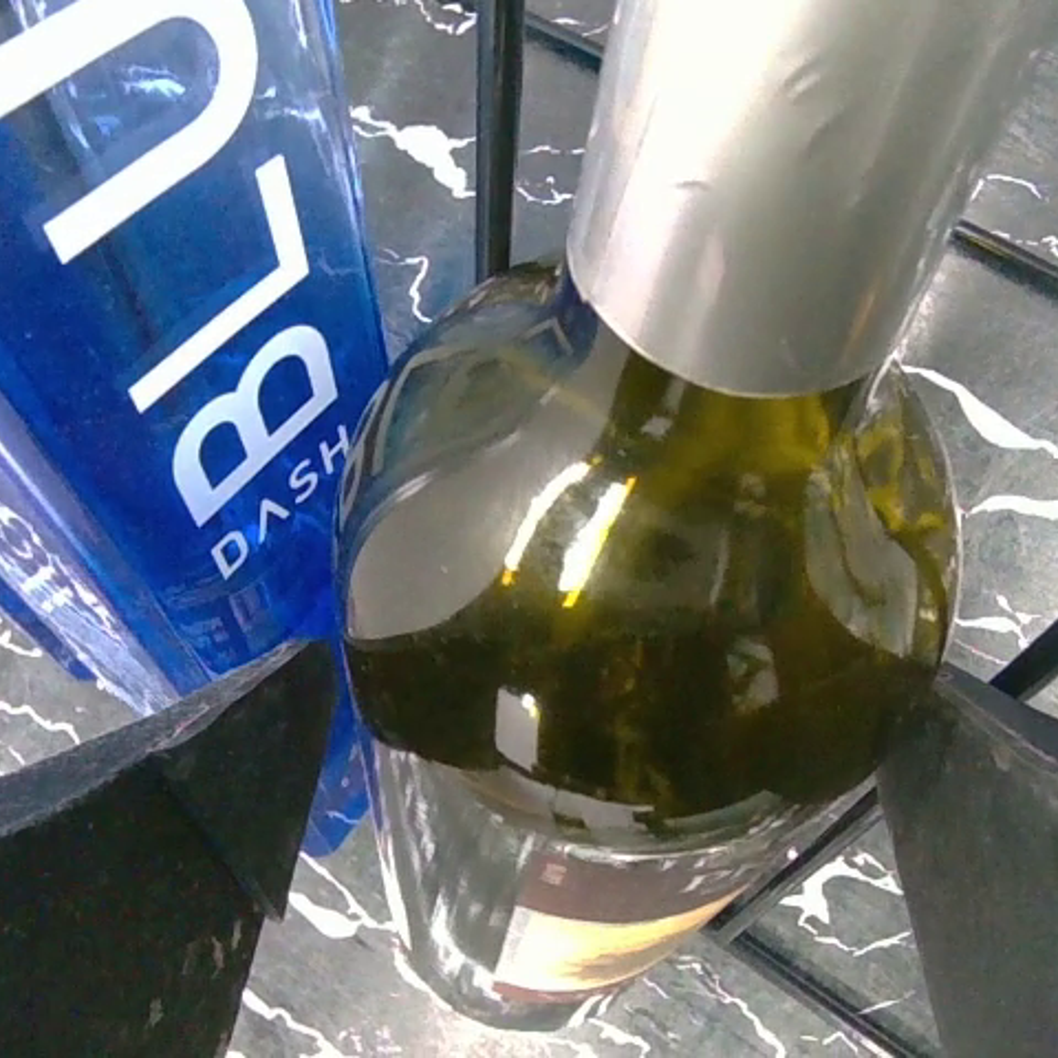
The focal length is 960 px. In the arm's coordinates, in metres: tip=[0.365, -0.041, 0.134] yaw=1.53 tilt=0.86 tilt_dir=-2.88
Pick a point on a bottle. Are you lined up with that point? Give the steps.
Bottle: at (651, 516)
Where the gripper would land, going straight down: (559, 651)
Error right in the image ≈ 0.031 m
Error up in the image ≈ 0.023 m
Image right, in the arm's axes = (cos(yaw), sin(yaw)) = (cos(1.53), sin(1.53)) = (0.041, 0.999)
Image up, in the arm's axes = (-sin(yaw), cos(yaw)) = (-0.999, 0.041)
Move = error right * image right + error up * image up = 0.031 * (0.041, 0.999) + 0.023 * (-0.999, 0.041) = (-0.022, 0.032) m
Goal = tip + move = (0.365, -0.041) + (-0.022, 0.032) = (0.343, -0.009) m
Length of the move = sqrt((-0.022)^2 + 0.032^2) = 0.039 m
Lined up (within 0.02 m)? 0.039 >= 0.02, so no
